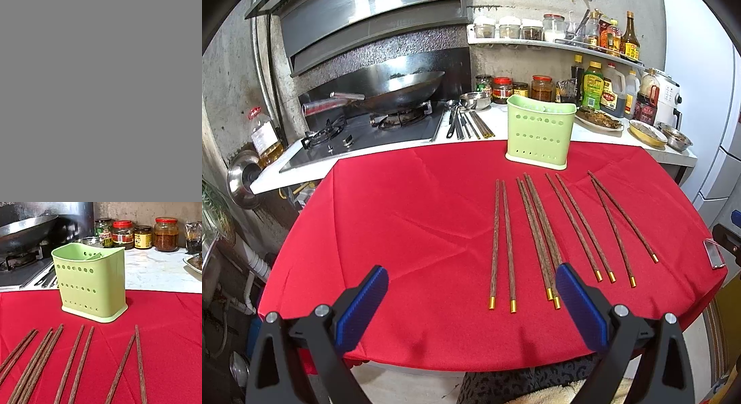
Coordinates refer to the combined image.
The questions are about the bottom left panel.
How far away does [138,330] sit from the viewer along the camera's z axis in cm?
42.3

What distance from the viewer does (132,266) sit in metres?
0.745

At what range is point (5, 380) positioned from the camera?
1.153ft

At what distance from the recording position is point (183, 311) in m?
0.463

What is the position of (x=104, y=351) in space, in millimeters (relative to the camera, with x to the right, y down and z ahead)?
(6, 82, 385)

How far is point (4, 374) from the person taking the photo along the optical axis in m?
0.358

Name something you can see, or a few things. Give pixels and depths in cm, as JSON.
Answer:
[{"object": "chopsticks", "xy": [76, 382], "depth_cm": 32.5}, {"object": "holder", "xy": [90, 282], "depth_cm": 43.5}]

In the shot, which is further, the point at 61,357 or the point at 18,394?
the point at 61,357

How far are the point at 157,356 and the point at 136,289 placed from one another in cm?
25.9

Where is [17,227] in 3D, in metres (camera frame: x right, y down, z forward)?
(-0.389, -0.351, 0.968)

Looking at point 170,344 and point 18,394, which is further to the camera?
point 170,344

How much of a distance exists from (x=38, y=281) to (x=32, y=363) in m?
0.388

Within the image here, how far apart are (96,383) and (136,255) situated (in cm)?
59.9

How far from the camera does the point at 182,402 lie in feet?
0.894

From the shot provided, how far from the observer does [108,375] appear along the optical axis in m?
0.337

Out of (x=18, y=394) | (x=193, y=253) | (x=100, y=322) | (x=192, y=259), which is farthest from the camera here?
(x=193, y=253)

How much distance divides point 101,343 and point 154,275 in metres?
0.335

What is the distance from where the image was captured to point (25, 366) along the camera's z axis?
37.5 centimetres
